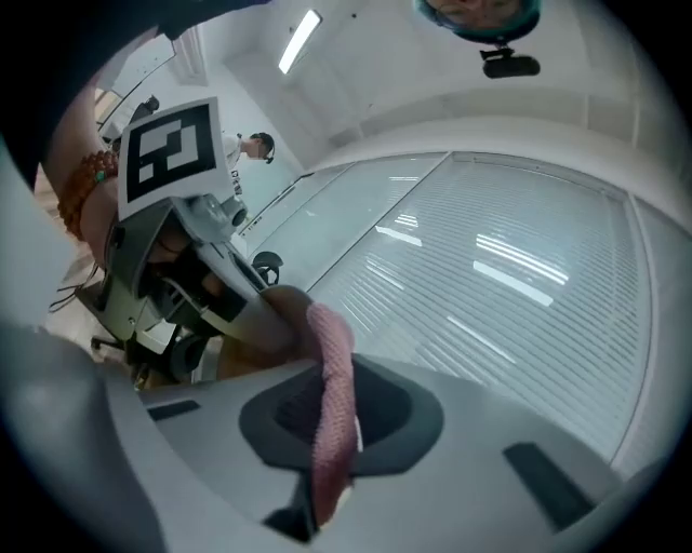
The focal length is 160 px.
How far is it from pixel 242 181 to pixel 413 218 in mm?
3295

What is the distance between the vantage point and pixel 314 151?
2870 millimetres

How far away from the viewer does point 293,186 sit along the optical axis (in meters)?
2.733

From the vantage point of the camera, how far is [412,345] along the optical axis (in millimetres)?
376

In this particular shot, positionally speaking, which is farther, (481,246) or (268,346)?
(481,246)

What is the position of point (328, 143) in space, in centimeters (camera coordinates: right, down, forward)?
(-37.2, -276.2, 290.1)

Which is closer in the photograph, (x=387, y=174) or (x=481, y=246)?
(x=481, y=246)

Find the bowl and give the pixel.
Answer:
(306, 317)

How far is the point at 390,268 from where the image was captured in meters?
0.550

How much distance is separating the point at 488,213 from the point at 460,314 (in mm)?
414

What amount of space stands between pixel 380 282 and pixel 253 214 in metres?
3.343

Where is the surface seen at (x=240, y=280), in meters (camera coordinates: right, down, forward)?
(-0.068, 0.004, 0.095)

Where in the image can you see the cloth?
(331,399)

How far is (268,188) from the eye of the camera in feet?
9.316

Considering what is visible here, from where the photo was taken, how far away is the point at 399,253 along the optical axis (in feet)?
1.870

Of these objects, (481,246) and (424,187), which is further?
(424,187)

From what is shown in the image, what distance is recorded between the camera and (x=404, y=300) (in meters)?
0.457

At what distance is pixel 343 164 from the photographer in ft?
5.769

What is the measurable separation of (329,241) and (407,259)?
43.3 centimetres
